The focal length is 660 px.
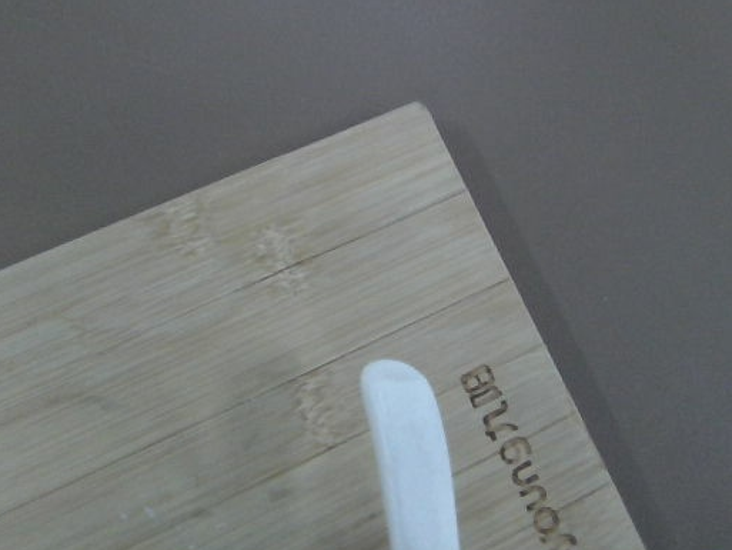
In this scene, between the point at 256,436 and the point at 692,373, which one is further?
the point at 692,373

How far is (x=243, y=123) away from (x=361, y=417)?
4.12 inches

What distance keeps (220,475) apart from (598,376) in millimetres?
124

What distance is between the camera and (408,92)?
23.0 centimetres

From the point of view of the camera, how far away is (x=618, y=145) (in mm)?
235

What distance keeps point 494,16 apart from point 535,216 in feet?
0.25

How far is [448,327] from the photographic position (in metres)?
0.20

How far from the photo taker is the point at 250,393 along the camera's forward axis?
19.1 cm

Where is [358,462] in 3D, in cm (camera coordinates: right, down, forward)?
(-0.2, 5.3, 19.1)

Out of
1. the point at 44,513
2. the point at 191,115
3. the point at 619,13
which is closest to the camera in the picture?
the point at 44,513

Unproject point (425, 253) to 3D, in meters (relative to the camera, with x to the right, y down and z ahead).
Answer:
(0.019, -0.007, 0.206)

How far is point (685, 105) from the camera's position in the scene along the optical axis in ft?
0.79

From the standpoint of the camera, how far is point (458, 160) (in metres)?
0.23

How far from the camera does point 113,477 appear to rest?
0.18 m

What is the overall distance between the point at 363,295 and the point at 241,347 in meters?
0.04

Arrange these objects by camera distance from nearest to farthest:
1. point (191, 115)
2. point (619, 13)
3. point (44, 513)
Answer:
point (44, 513) < point (191, 115) < point (619, 13)

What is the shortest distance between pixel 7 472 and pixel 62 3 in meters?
0.15

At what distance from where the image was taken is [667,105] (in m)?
0.24

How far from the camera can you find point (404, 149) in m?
0.21

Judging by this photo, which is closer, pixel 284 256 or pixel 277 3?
pixel 284 256

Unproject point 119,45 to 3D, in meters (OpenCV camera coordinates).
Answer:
(-0.083, -0.078, 0.224)

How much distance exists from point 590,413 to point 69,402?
158mm

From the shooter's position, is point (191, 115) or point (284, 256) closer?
point (284, 256)
